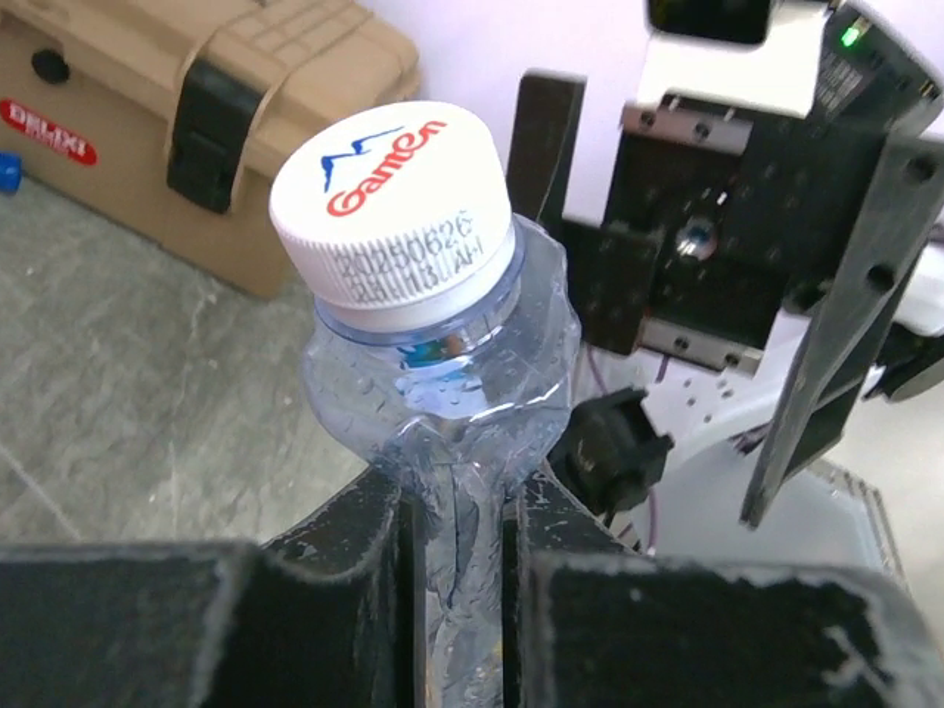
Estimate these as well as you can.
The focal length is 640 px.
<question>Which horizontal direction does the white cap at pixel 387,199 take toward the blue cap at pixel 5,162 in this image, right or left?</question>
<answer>left</answer>
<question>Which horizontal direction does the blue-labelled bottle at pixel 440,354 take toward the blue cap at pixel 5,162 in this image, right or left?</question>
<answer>left</answer>
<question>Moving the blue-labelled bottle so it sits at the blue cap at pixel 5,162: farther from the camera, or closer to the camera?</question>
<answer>farther</answer>
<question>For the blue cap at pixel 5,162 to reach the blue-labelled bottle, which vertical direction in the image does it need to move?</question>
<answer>down</answer>
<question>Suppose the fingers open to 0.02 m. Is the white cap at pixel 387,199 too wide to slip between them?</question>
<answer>yes</answer>
